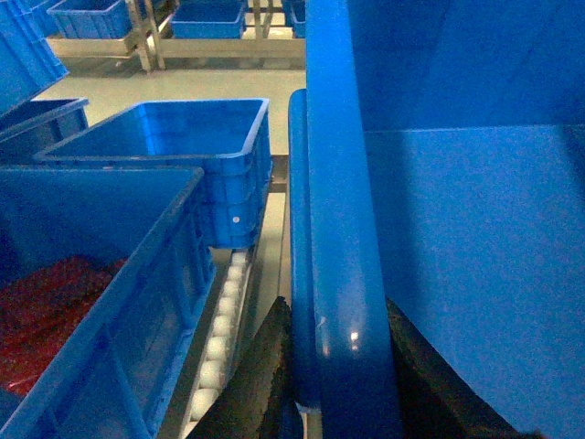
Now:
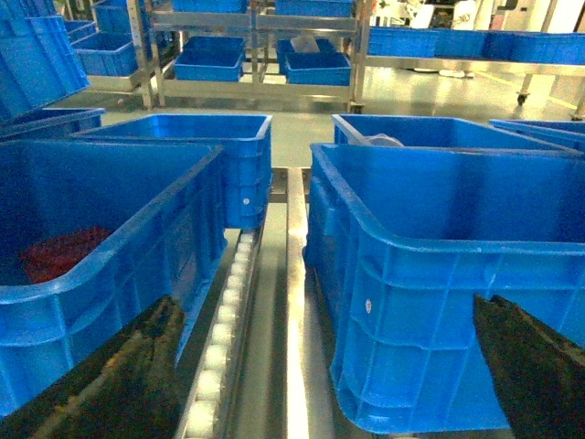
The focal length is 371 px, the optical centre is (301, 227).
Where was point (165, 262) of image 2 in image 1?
[123, 365]
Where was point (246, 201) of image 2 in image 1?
[236, 220]
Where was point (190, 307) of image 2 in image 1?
[170, 371]
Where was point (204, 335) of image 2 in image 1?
[188, 394]
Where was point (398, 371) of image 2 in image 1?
out of view
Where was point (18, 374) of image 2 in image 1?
out of view
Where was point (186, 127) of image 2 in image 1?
[176, 116]
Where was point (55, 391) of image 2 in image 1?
on the gripper
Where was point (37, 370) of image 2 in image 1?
out of view
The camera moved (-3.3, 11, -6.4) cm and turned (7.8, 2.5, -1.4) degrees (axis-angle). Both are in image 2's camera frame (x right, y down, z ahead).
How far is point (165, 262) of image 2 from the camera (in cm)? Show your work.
Match in image 1: (123, 365)
Lens distortion: small
With the camera's turn undone = (123, 365) rotated by (-7.8, -2.5, 1.4) degrees = (86, 425)
Disparity in y = 425 − 262 = 163 px
Pixels from centre = 425 − 227 = 198 px
Depth = (focal length × move down − pixels from centre × move ahead) / disparity = (371 × 11 − 198 × (-6.4)) / 163 = (4081 − (-1267.2)) / 163 = 5348.2 / 163 = 32.8 cm
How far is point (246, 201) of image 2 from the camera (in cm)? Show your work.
Match in image 1: (236, 220)
Lens distortion: small
With the camera's turn undone = (236, 220) rotated by (-7.8, -2.5, 1.4) degrees = (218, 269)
Disparity in y = 269 − 201 = 68 px
Pixels from centre = 269 − 227 = 42 px
Depth = (focal length × move down − pixels from centre × move ahead) / disparity = (371 × 11 − 42 × (-6.4)) / 68 = (4081 − (-268.8)) / 68 = 4349.8 / 68 = 64.0 cm
